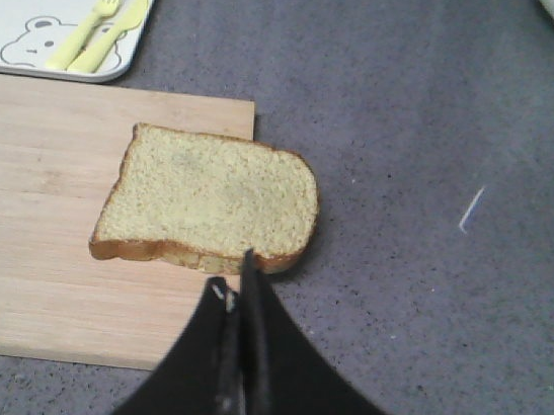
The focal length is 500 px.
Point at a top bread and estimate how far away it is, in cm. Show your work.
Location: (196, 198)
Edges: (112, 189), (315, 220)
Apparent span = √((315 - 112)² + (220 - 189)²) = 205 px
True span ≈ 13.9 cm
Distance from the camera = focal length × true span / apparent span = 500 × 13.9 / 205 = 33.9 cm
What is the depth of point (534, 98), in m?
0.50
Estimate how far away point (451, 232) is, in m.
0.38
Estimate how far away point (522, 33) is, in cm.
59.0
